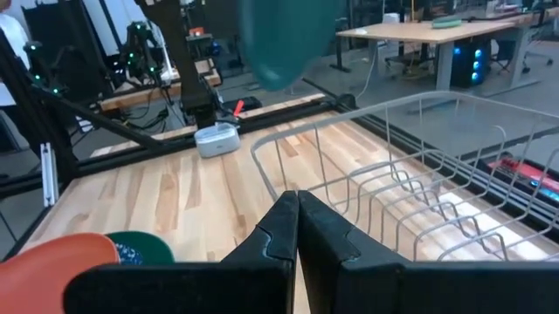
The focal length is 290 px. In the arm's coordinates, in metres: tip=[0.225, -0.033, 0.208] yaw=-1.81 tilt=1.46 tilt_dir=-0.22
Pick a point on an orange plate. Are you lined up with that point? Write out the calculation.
Orange plate: at (37, 273)
Spot straight below the gripper: below the picture
Offset right in the picture: about -0.347 m
Offset up in the picture: about 0.158 m
Picture right, in the arm's axes = (cos(yaw), sin(yaw)) = (cos(-1.81), sin(-1.81)) = (-0.237, -0.972)
Picture up, in the arm's axes = (-sin(yaw), cos(yaw)) = (0.972, -0.237)
Move = offset right * picture right + offset up * picture up = -0.347 * (-0.237, -0.972) + 0.158 * (0.972, -0.237) = (0.236, 0.300) m
New position = tip + move = (0.225, -0.033) + (0.236, 0.300) = (0.461, 0.267) m
Length of the move = sqrt(0.236^2 + 0.300^2) = 0.382 m
Lined up (within 0.02 m)? 0.382 >= 0.02, so no
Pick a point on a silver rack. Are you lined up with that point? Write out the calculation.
Silver rack: at (417, 212)
Spot straight below the gripper: below the picture
Offset right in the picture: about 0.155 m
Offset up in the picture: about 0.239 m
Picture right, in the arm's axes = (cos(yaw), sin(yaw)) = (cos(-1.81), sin(-1.81)) = (-0.237, -0.972)
Picture up, in the arm's axes = (-sin(yaw), cos(yaw)) = (0.972, -0.237)
Move = offset right * picture right + offset up * picture up = 0.155 * (-0.237, -0.972) + 0.239 * (0.972, -0.237) = (0.196, -0.207) m
New position = tip + move = (0.225, -0.033) + (0.196, -0.207) = (0.421, -0.240) m
Length of the move = sqrt(0.196^2 + (-0.207)^2) = 0.285 m
Lined up (within 0.02 m)? 0.285 >= 0.02, so no
